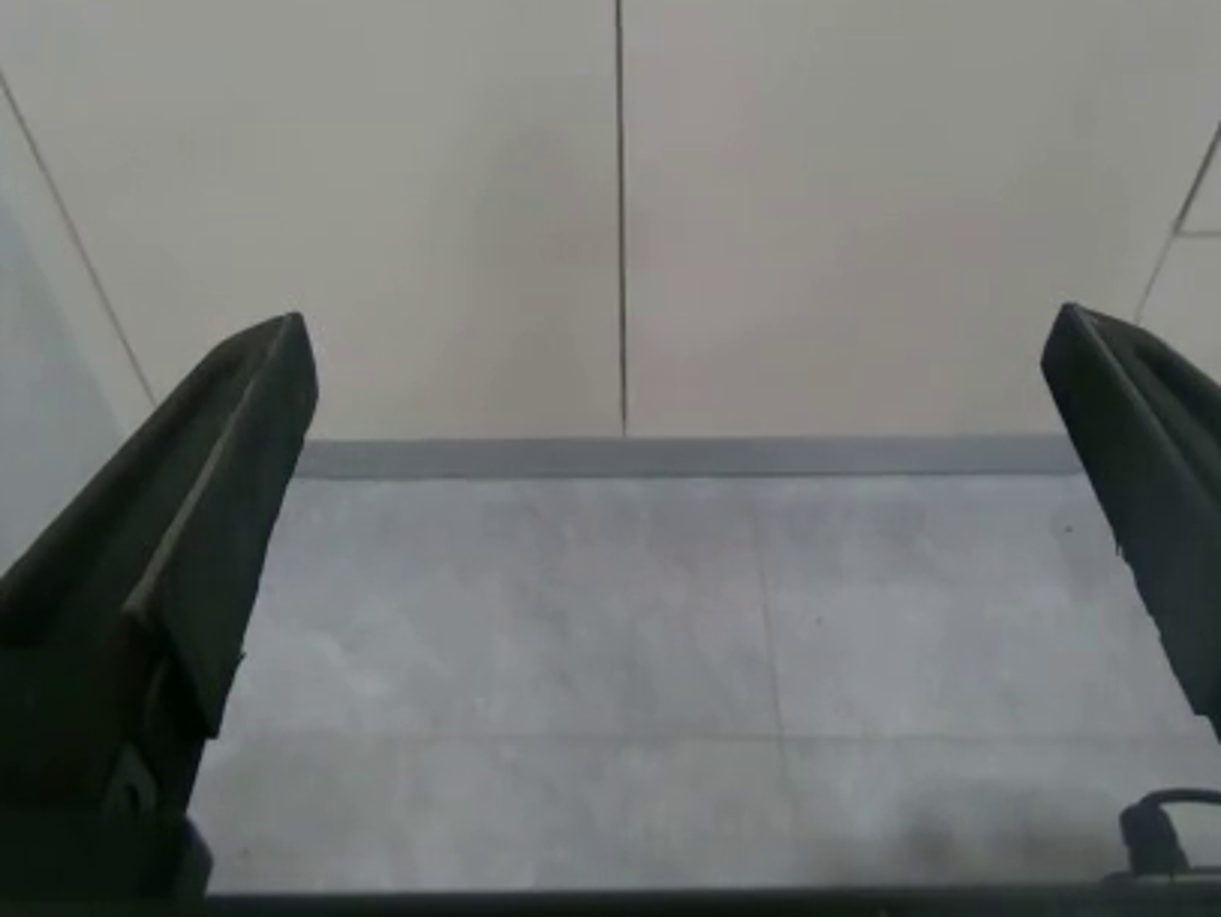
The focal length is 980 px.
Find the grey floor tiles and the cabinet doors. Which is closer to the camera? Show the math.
Grey floor tiles: pixel (678, 647), depth ~ 85.0 cm
Cabinet doors: pixel (861, 136), depth ~ 66.8 cm
Compare the depths: 66.8 < 85.0
Closer: cabinet doors
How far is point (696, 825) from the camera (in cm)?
74.0
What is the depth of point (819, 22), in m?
0.613
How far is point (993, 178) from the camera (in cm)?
68.9
